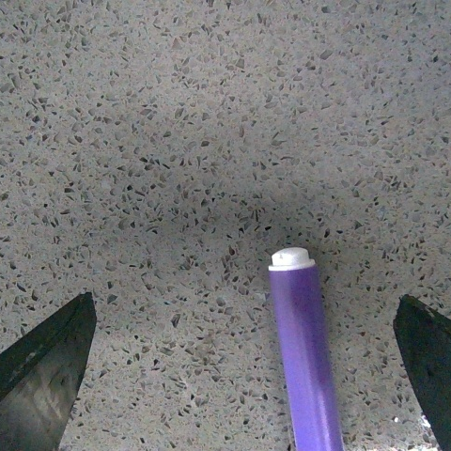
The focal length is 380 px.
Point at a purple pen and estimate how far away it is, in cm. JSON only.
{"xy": [293, 272], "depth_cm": 11.6}
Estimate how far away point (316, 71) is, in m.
0.130
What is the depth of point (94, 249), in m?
0.129
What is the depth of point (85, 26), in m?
0.133
